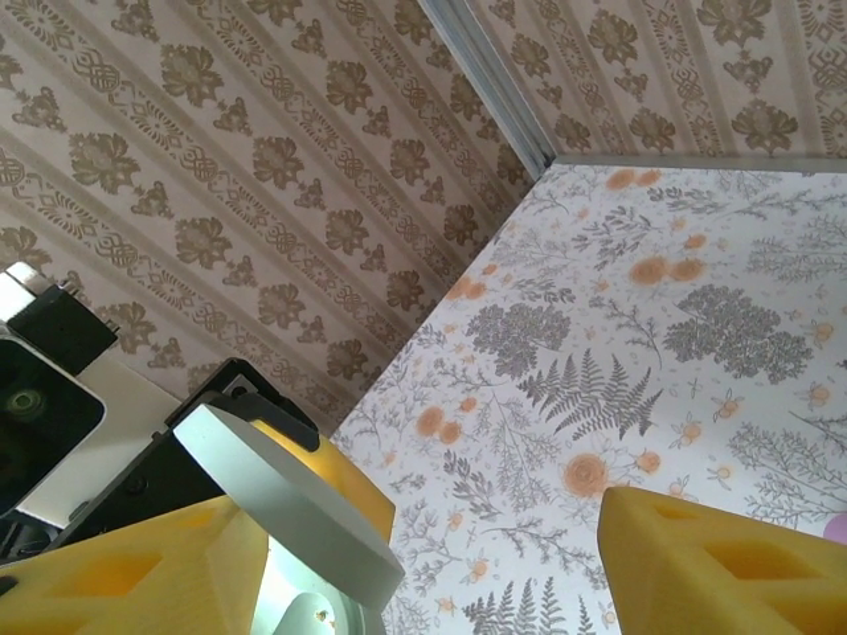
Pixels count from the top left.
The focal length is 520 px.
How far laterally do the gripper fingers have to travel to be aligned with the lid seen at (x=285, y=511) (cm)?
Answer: 2.5 cm left
